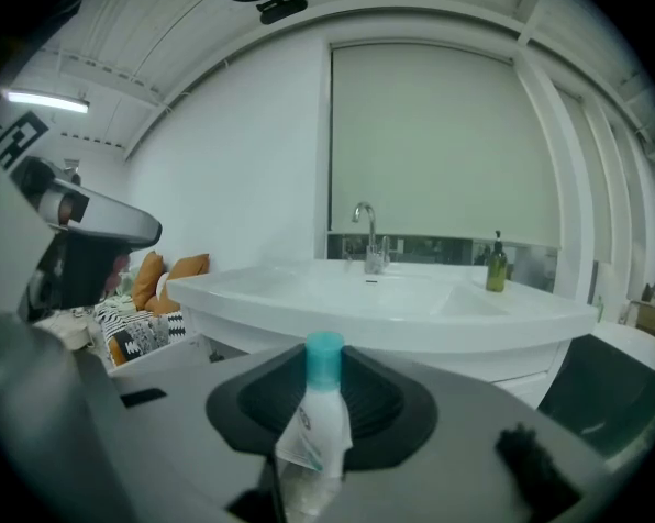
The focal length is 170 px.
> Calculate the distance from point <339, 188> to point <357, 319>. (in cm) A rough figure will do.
roughly 80 cm
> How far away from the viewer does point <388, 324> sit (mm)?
The depth is 192 mm.
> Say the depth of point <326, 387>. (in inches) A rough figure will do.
Roughly 4 in.
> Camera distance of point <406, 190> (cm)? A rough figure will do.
75 cm or so.
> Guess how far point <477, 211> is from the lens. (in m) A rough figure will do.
I'd say 0.65 m.
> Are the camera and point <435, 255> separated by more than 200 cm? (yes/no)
no
